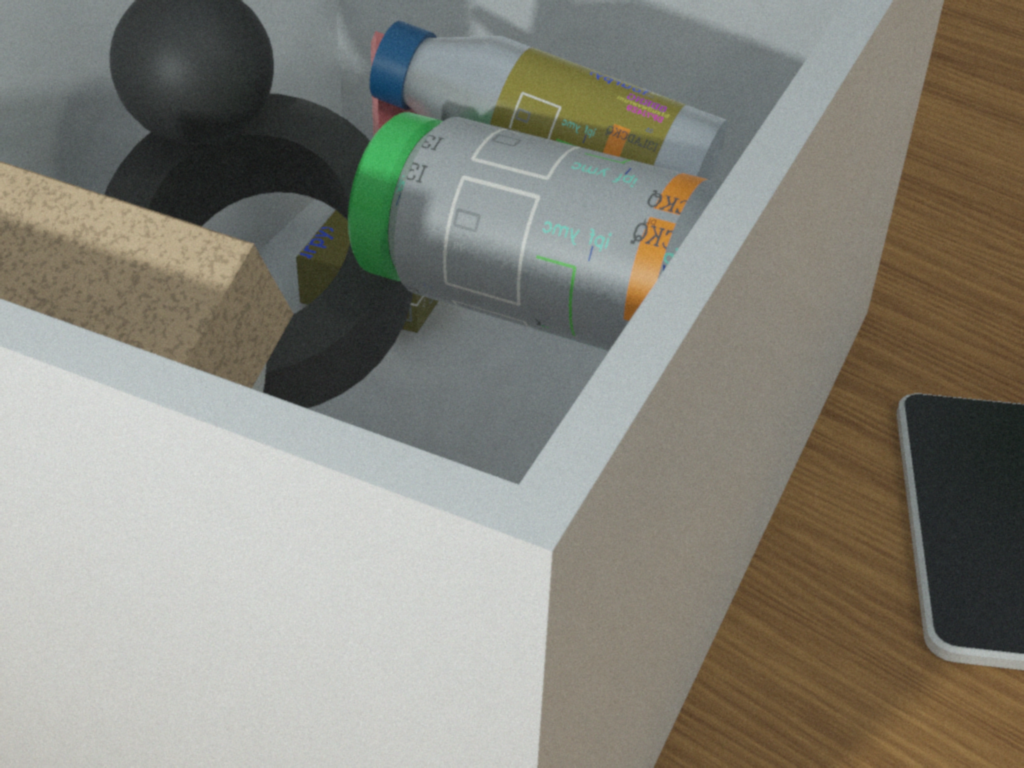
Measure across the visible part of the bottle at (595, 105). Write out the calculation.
Physical size ≈ 12.9 cm
Edges: (374, 57), (725, 134)
Apparent size = √((725 − 374)² + (134 − 57)²) = 359 px
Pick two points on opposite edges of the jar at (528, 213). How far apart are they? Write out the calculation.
Physical size ≈ 5.9 cm
Edges: (502, 319), (547, 139)
Apparent size = √((547 − 502)² + (319 − 139)²) = 186 px
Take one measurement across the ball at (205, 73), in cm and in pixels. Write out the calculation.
Physical size ≈ 5.5 cm
Edges: (111, 73), (273, 73)
Apparent size = 273 − 111 = 162 px
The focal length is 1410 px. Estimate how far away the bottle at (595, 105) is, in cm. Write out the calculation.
Depth = focal length × physical size / apparent size = 1410 × 12.9 / 359 = 50.7 cm
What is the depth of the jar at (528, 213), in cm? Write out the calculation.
Depth = focal length × physical size / apparent size = 1410 × 5.9 / 186 = 44.7 cm
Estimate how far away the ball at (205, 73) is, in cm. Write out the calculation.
Depth = focal length × physical size / apparent size = 1410 × 5.5 / 162 = 47.9 cm
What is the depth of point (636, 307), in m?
0.427
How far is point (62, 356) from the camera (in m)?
0.311
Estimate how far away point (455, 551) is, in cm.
28.4
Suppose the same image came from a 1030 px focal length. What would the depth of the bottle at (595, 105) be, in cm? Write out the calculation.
Depth = focal length × physical size / apparent size = 1030 × 12.9 / 359 = 37.0 cm
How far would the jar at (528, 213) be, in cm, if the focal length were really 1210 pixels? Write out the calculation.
Depth = focal length × physical size / apparent size = 1210 × 5.9 / 186 = 38.4 cm
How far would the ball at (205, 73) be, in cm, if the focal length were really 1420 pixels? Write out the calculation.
Depth = focal length × physical size / apparent size = 1420 × 5.5 / 162 = 48.2 cm
